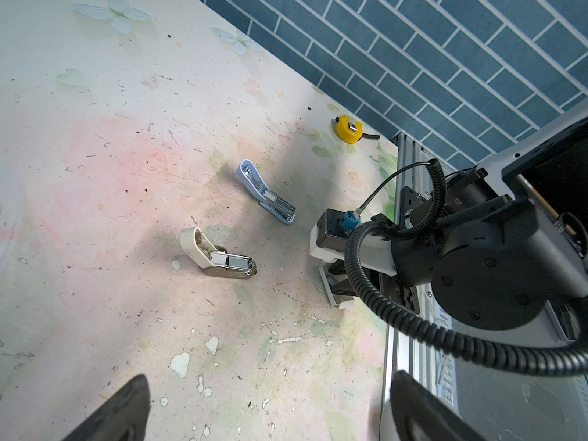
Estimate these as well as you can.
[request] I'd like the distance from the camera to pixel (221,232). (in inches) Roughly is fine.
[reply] roughly 13 inches
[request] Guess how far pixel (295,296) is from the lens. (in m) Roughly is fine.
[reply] roughly 0.33 metres
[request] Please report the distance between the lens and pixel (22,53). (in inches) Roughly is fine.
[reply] roughly 12 inches
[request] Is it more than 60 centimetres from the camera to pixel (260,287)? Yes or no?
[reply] no
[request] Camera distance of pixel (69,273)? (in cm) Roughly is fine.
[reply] roughly 22 centimetres
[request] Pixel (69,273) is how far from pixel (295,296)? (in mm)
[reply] roughly 251 millimetres
